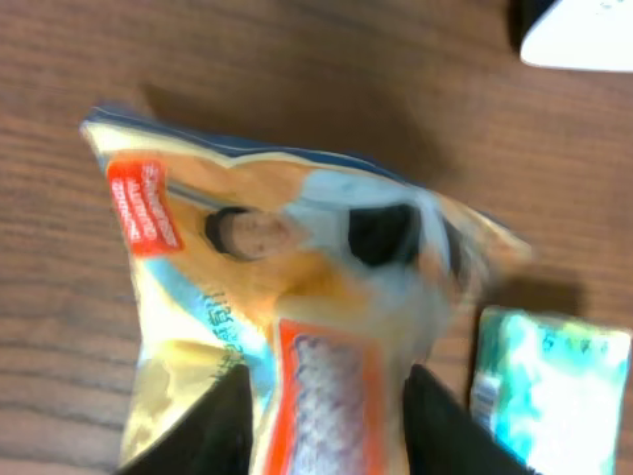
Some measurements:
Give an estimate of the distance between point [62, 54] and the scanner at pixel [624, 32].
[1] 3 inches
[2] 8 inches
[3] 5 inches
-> 2
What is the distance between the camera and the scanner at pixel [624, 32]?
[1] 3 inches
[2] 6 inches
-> 2
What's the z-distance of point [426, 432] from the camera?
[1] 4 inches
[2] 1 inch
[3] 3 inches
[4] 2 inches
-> 3
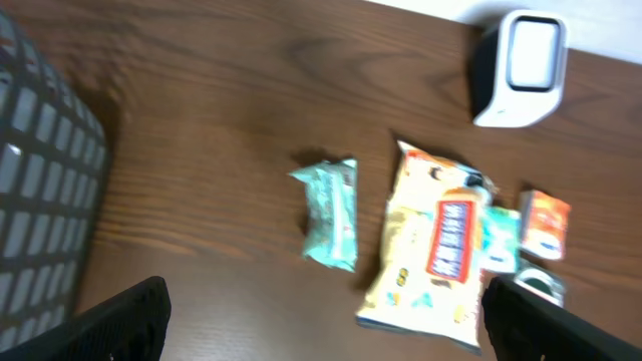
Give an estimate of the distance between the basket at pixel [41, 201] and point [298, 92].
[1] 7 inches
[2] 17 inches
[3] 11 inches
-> 3
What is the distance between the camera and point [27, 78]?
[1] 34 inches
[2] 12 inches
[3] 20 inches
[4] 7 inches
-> 4
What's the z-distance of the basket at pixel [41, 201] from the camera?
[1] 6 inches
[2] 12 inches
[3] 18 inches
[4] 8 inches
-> 4
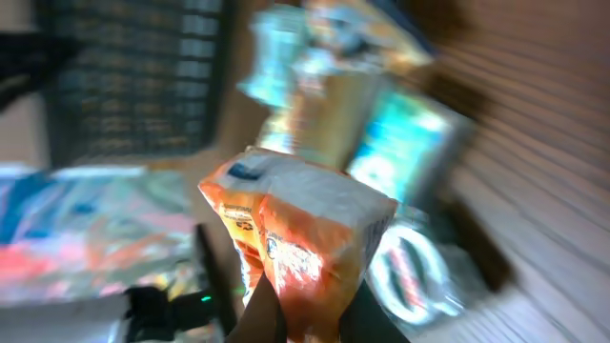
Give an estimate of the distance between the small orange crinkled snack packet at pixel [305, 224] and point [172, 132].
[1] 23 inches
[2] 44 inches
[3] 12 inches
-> 1
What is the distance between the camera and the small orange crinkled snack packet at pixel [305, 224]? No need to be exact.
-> 3 inches.
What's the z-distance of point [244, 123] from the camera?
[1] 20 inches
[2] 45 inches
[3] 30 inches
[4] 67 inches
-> 1
